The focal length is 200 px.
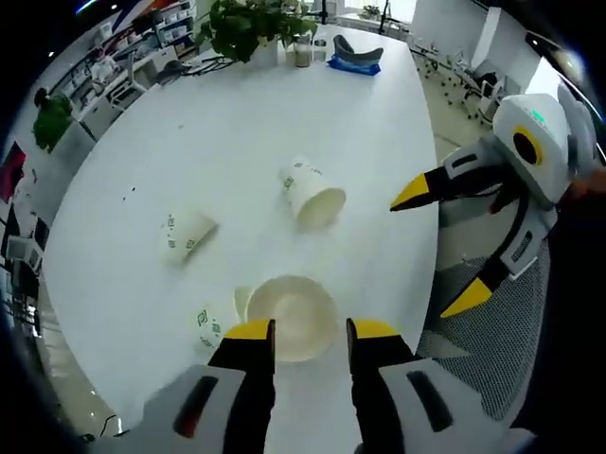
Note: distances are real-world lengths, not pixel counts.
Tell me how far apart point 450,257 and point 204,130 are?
0.577 meters

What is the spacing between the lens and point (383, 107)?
42.1 cm

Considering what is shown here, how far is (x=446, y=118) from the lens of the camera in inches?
67.89

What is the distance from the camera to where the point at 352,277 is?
0.257m

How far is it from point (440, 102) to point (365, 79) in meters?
2.485

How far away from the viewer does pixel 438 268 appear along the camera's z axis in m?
0.317

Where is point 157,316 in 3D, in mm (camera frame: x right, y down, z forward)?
(-231, 136, 220)

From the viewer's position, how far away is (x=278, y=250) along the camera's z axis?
270 millimetres

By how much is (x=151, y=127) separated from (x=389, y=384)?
2.318ft

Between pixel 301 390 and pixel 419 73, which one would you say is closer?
pixel 301 390

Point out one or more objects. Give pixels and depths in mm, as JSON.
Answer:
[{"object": "white worktop", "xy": [238, 123], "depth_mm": 379}]

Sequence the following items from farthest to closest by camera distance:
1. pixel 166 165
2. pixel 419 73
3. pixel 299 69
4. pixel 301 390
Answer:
pixel 419 73 > pixel 299 69 > pixel 166 165 > pixel 301 390

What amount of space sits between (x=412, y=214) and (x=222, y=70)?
2.618 ft

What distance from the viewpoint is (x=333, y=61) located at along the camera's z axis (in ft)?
1.641

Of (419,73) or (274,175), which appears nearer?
(274,175)

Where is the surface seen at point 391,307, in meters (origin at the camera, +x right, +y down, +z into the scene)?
(0.112, 0.108, 0.239)

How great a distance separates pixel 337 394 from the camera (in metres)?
0.191

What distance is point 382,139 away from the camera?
14.37 inches
